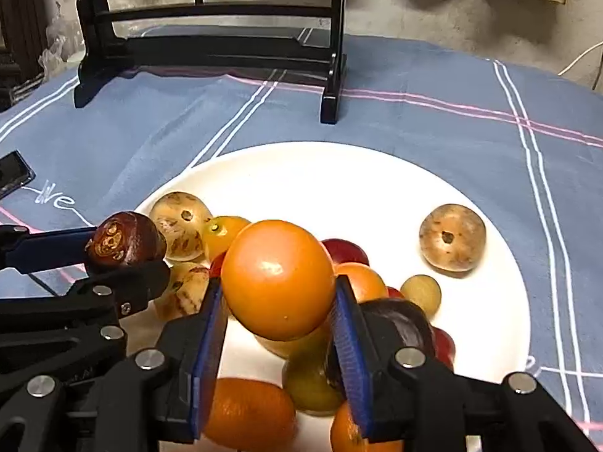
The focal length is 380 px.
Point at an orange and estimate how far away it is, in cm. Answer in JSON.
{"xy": [278, 287], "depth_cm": 9.9}
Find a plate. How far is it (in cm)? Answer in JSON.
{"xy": [491, 313], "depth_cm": 19.4}
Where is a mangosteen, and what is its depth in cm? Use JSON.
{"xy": [125, 248], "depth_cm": 15.9}
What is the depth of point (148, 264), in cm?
15.3
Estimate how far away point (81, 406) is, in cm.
6.2
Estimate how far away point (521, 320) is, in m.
0.172
